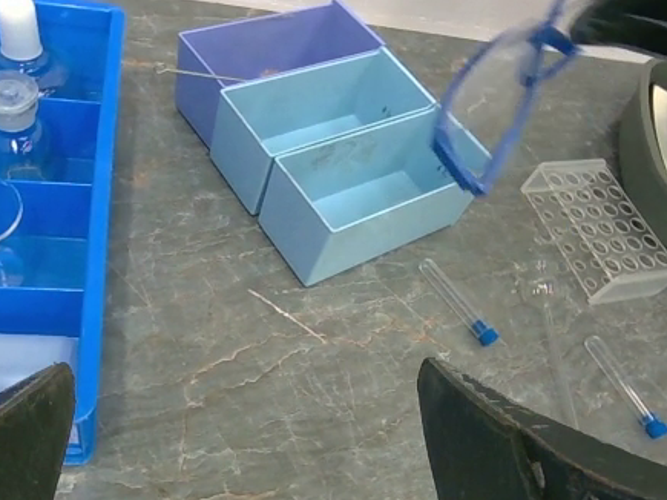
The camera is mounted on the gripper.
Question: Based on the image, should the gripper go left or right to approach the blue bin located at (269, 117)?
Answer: right

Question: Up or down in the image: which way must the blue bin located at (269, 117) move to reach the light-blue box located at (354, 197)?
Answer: down

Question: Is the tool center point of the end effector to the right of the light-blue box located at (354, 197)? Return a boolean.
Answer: false

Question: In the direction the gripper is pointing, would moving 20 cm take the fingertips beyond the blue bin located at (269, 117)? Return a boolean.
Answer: false

